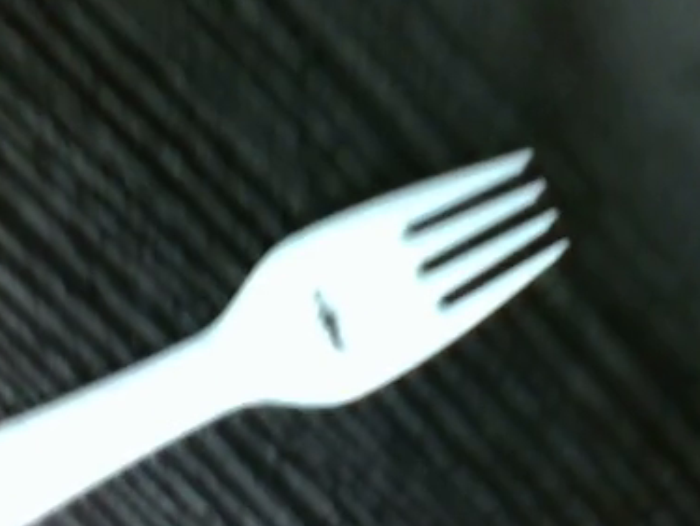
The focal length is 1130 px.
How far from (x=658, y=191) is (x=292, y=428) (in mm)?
72

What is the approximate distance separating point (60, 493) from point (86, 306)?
0.031m

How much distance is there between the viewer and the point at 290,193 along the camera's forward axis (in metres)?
0.183

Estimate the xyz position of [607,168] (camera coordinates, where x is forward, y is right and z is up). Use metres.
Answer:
(0.183, 0.042, 0.015)

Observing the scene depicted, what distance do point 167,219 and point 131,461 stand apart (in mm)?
40

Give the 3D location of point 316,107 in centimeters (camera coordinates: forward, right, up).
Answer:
(18.1, -0.5, 2.5)

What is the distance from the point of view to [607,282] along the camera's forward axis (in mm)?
186

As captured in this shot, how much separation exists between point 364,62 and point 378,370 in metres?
0.049

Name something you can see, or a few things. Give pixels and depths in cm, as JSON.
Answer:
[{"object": "pale blue-white fork", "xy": [294, 332], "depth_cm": 17.7}]

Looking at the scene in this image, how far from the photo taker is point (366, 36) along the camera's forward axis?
7.07 inches

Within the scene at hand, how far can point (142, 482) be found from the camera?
0.618 ft

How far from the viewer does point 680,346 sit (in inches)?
7.39

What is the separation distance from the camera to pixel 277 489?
18.9cm

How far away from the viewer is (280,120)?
7.13 inches

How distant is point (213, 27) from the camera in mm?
179
